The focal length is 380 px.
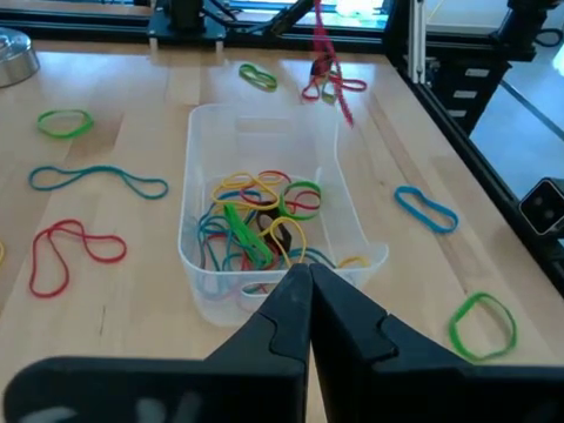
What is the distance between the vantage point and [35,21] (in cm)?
60.1

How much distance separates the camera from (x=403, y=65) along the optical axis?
2.164 feet

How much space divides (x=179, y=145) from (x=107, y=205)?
0.386ft

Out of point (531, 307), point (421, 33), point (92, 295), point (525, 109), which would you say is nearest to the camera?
point (92, 295)

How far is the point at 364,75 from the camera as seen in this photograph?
62.6cm

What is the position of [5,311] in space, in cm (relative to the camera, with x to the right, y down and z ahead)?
(-20.7, 7.5, 27.0)

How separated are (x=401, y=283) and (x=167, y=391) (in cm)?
32.6

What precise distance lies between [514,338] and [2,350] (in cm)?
38.4

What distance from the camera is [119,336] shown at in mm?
269

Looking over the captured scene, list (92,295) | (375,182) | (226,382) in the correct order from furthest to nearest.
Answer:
(375,182) > (92,295) > (226,382)

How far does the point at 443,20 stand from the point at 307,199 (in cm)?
56.1

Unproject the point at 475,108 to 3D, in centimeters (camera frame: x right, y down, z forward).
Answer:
(38.8, -20.7, 78.6)

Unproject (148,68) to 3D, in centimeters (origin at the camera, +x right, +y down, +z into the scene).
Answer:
(-20.1, -21.5, 56.2)

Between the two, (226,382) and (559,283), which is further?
(559,283)

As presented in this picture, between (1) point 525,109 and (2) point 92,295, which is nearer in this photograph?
(2) point 92,295

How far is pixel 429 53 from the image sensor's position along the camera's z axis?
694mm

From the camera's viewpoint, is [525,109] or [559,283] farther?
[525,109]

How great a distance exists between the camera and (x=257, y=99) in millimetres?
534

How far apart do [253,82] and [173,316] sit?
0.392 meters

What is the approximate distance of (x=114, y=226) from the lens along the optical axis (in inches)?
13.44

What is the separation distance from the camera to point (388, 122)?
0.531 m

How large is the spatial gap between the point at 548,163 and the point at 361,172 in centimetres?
195.6

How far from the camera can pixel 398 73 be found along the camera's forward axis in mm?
649
